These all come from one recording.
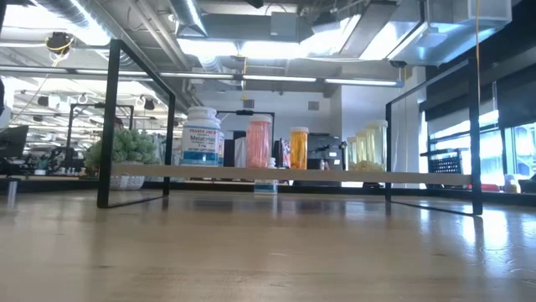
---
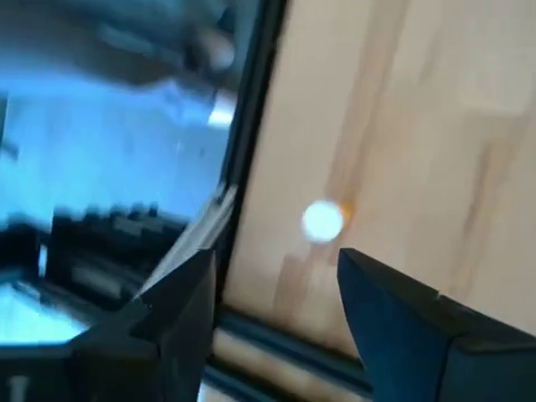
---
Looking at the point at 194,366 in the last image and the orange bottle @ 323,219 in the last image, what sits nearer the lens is the point at 194,366 in the last image.
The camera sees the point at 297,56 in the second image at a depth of 0.314 meters.
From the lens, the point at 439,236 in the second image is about 0.278 meters away.
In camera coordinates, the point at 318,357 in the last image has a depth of 0.307 meters.
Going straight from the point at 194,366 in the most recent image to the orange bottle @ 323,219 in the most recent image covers 0.184 meters.
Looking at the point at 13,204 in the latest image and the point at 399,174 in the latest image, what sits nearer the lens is the point at 399,174 in the latest image.
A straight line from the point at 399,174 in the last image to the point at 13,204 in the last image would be 1.928 meters long.
